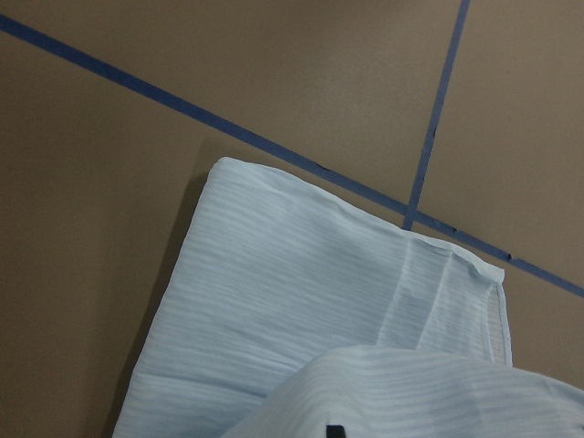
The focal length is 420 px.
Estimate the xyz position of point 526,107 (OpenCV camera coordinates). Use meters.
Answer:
(0.246, -0.120, 0.446)

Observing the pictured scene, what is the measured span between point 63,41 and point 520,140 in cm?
42.2

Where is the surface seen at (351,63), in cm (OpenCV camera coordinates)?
(5.2, -13.7, 36.9)

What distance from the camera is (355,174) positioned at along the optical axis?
1.192ft

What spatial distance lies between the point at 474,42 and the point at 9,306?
1.496ft

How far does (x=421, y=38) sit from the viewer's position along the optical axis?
0.399 meters

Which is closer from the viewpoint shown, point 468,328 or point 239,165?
point 239,165

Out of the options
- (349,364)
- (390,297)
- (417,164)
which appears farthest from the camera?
(417,164)

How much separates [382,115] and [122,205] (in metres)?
0.230

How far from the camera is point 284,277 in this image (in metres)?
0.331

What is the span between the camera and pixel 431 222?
1.278ft

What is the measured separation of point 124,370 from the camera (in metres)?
0.284

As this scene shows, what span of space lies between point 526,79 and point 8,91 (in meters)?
0.470

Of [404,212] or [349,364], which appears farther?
[404,212]

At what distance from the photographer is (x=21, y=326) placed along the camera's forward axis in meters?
0.264

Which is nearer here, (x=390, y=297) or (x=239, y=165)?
(x=239, y=165)

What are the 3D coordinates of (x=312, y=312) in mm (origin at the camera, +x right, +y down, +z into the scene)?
(16, 72, 338)

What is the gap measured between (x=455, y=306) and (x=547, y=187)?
0.580ft

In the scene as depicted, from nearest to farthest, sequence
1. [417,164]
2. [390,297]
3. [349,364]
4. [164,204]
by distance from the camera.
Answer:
1. [349,364]
2. [164,204]
3. [390,297]
4. [417,164]

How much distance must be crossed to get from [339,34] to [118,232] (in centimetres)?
24.5

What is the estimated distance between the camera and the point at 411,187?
0.384 meters

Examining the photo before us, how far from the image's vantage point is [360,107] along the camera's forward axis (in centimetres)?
36.9

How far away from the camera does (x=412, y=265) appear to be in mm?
373
